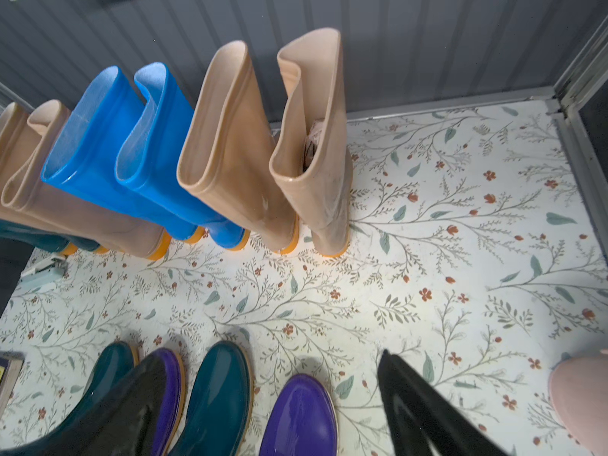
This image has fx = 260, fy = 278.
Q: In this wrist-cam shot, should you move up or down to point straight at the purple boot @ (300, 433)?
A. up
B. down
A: B
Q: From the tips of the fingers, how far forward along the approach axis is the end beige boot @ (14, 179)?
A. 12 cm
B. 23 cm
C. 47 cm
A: B
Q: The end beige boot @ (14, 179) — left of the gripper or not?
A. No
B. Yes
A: B
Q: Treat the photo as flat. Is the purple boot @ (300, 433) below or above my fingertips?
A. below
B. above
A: A
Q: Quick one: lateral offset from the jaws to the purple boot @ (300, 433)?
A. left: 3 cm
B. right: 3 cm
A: B
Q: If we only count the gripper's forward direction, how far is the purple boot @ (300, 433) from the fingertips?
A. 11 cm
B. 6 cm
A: A
